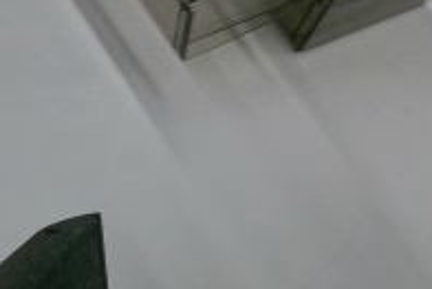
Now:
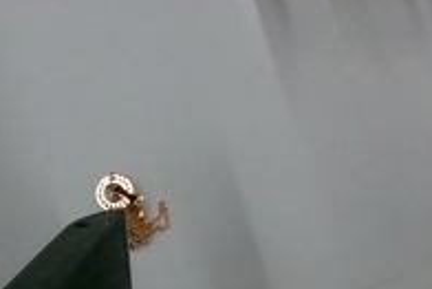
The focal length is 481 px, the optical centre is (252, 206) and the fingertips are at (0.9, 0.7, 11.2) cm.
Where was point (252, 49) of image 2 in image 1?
[135, 122]
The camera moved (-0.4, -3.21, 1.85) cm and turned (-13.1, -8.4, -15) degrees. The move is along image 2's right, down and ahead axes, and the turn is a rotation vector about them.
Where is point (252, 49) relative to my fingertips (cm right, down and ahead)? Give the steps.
Match in image 1: (135, 122)
Lens distortion: small
With the camera's turn undone = (135, 122) rotated by (13.1, 8.4, 15) degrees = (243, -14)
Parallax in y = -14 - 49 = -63 px
Pixels from centre = -14 - 206 = -220 px
Depth = (focal length * move down - pixels from centre * move ahead) / parallax = (481 * (-3.21) - (-220) * 1.85) / (-63) = (-1544.01 - (-407)) / (-63) = -1137.01 / (-63) = 18.0 cm
Right of the camera = (x - centre x) * depth / focal length = (252 - 252) * 18.0 / 481 = 0.0 cm
Down from the camera = (y - centre y) * depth / focal length = (49 - 206) * 18.0 / 481 = -5.9 cm
From the fingertips = (right, down, depth) - fingertips = (0.0, -5.9, 18.0) - (0.9, 0.7, 11.2) = (-0.9, -6.6, 6.8) cm
Between the fingers? no
